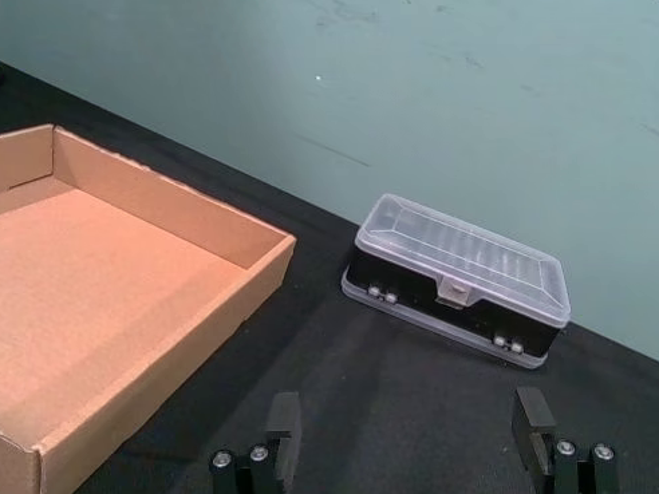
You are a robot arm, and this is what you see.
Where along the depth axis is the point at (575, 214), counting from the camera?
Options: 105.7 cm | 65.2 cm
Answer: 65.2 cm
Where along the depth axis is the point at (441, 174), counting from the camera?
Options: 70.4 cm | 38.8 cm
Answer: 70.4 cm
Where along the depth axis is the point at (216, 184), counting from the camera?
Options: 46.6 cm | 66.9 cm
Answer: 46.6 cm
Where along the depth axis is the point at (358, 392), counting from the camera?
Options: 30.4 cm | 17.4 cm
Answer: 30.4 cm
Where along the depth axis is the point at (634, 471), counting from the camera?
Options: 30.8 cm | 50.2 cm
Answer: 30.8 cm
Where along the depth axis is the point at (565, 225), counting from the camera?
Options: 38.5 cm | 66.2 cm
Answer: 66.2 cm
